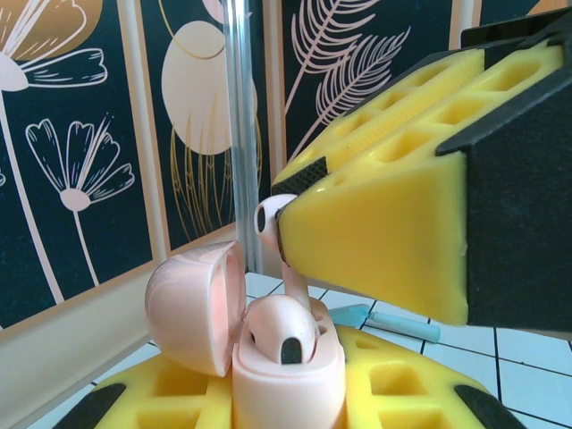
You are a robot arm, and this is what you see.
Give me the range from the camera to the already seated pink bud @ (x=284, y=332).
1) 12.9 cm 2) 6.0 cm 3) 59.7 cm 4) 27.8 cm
2)
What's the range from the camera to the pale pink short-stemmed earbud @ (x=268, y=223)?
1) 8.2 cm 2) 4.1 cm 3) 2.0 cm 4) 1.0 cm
1)
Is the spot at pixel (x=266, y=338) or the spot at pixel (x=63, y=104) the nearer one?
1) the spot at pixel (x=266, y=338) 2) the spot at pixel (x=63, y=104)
1)
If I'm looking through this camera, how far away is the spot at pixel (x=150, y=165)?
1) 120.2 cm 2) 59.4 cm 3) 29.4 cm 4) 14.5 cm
2)
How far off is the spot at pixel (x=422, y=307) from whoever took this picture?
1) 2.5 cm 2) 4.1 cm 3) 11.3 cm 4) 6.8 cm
4)
